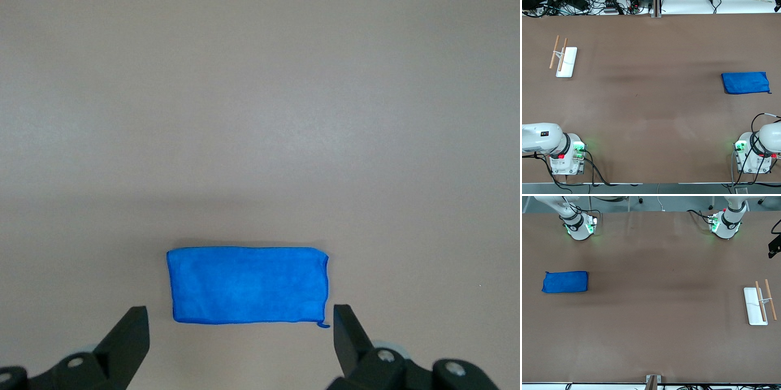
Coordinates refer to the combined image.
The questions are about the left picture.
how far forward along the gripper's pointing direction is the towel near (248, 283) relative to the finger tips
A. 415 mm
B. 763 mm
A

